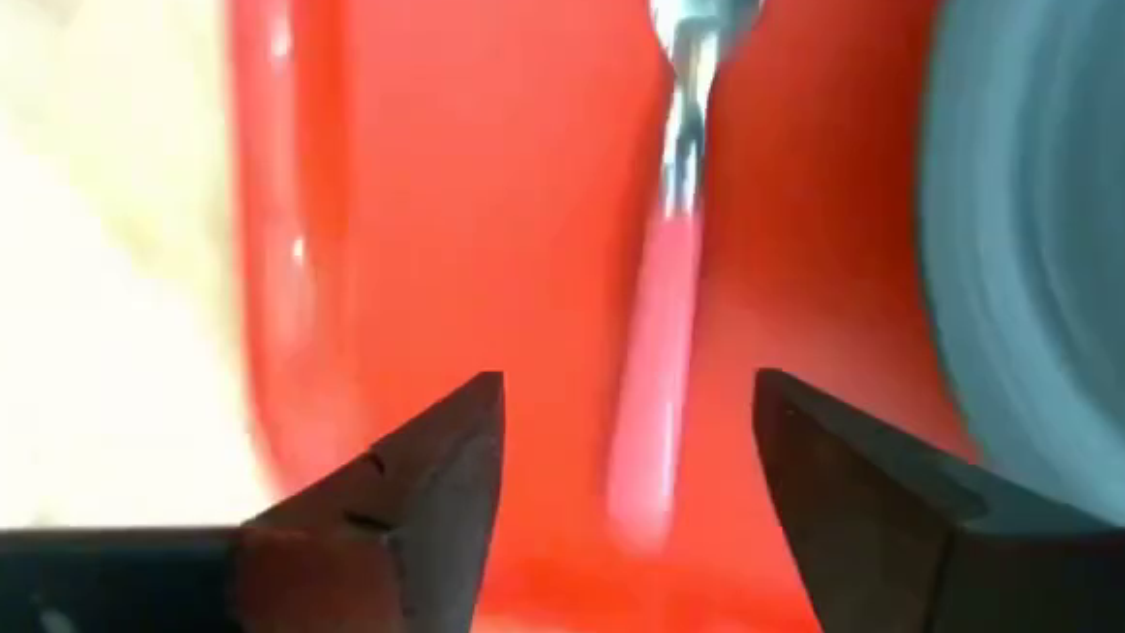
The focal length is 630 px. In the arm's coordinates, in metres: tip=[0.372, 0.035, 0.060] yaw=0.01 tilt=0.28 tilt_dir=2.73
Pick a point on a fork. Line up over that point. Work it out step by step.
Fork: pixel (667, 248)
Spot straight below the gripper: (673, 310)
Error right in the image ~ -0.003 m
Error up in the image ~ 0.016 m
Image right, in the arm's axes = (cos(yaw), sin(yaw)) = (cos(0.01), sin(0.01)) = (1.000, 0.010)
Image up, in the arm's axes = (-sin(yaw), cos(yaw)) = (-0.010, 1.000)
Move = error right * image right + error up * image up = -0.003 * (1.000, 0.010) + 0.016 * (-0.010, 1.000) = (-0.003, 0.016) m
Goal = tip + move = (0.372, 0.035) + (-0.003, 0.016) = (0.369, 0.051) m
Distance to move = sqrt((-0.003)**2 + 0.016**2) = 0.016 m
Already lined up (within 0.02 m)? 0.016 < 0.02, so yes
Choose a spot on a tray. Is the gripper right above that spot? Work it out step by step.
Tray: pixel (440, 151)
Spot straight below the gripper: (673, 310)
Error right in the image ~ -0.065 m
Error up in the image ~ 0.040 m
Image right, in the arm's axes = (cos(yaw), sin(yaw)) = (cos(0.01), sin(0.01)) = (1.000, 0.010)
Image up, in the arm's axes = (-sin(yaw), cos(yaw)) = (-0.010, 1.000)
Move = error right * image right + error up * image up = -0.065 * (1.000, 0.010) + 0.040 * (-0.010, 1.000) = (-0.065, 0.039) m
Goal = tip + move = (0.372, 0.035) + (-0.065, 0.039) = (0.307, 0.074) m
Distance to move = sqrt((-0.065)**2 + 0.039**2) = 0.076 m
Lined up (within 0.02 m)? 0.076 >= 0.02, so no
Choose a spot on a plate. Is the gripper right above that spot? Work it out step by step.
Plate: pixel (1060, 229)
Spot straight below the gripper: (673, 310)
Error right in the image ~ 0.080 m
Error up in the image ~ 0.025 m
Image right, in the arm's axes = (cos(yaw), sin(yaw)) = (cos(0.01), sin(0.01)) = (1.000, 0.010)
Image up, in the arm's axes = (-sin(yaw), cos(yaw)) = (-0.010, 1.000)
Move = error right * image right + error up * image up = 0.080 * (1.000, 0.010) + 0.025 * (-0.010, 1.000) = (0.080, 0.026) m
Goal = tip + move = (0.372, 0.035) + (0.080, 0.026) = (0.452, 0.061) m
Distance to move = sqrt(0.080**2 + 0.026**2) = 0.084 m
Lined up (within 0.02 m)? 0.084 >= 0.02, so no
